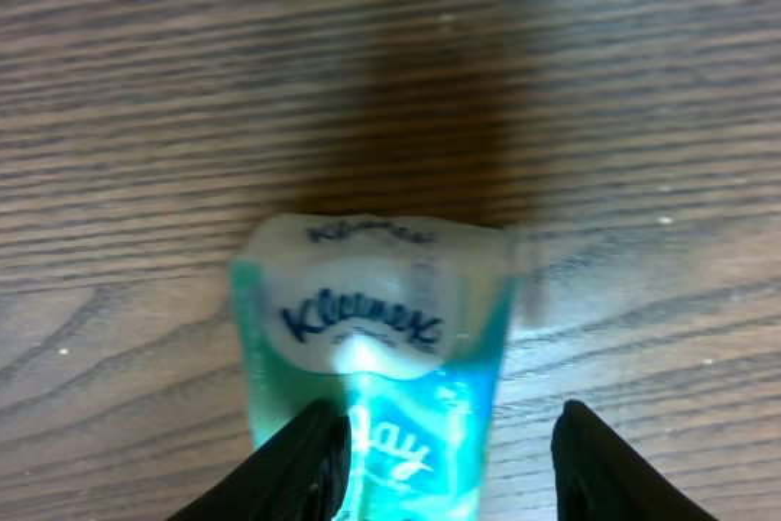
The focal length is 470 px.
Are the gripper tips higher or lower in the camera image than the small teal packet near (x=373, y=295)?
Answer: lower
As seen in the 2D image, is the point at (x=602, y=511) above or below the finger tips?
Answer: below
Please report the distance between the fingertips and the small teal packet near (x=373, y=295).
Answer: 3 cm
